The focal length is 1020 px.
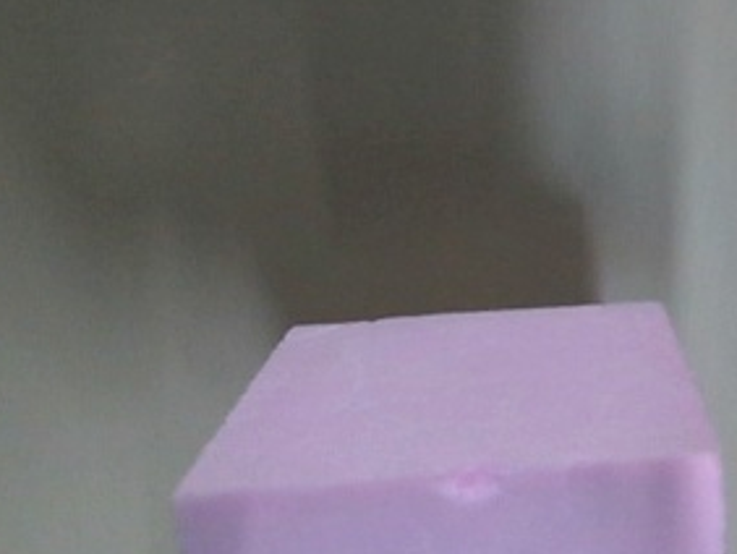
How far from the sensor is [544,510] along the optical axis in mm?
109

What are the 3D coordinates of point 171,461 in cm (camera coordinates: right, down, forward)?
(-4.1, 3.9, 23.2)

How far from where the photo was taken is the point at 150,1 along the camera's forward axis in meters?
0.212

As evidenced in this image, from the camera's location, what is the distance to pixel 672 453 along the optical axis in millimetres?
108

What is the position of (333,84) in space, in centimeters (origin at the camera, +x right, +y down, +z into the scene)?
(-0.7, -4.0, 21.4)

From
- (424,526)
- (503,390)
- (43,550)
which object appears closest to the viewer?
(424,526)

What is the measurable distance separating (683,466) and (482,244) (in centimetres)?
11.6

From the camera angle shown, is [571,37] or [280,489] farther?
[571,37]

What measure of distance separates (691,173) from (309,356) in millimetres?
100

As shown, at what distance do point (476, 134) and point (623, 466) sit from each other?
4.65 inches

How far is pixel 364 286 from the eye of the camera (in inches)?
8.75

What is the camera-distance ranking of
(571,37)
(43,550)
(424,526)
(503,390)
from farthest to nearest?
1. (43,550)
2. (571,37)
3. (503,390)
4. (424,526)

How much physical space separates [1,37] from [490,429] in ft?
0.473

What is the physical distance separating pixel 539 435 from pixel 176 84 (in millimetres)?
127

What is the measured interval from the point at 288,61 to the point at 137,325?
0.064m

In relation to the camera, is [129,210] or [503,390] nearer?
[503,390]

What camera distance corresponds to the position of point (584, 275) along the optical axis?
21.9 centimetres

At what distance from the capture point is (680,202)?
0.215 metres

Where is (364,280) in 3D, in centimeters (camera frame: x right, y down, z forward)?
(0.0, 0.1, 22.2)

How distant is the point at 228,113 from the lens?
216 millimetres

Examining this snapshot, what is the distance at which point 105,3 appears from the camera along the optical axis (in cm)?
21.3

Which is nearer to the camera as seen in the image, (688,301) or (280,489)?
(280,489)

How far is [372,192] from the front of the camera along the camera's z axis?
0.218 meters
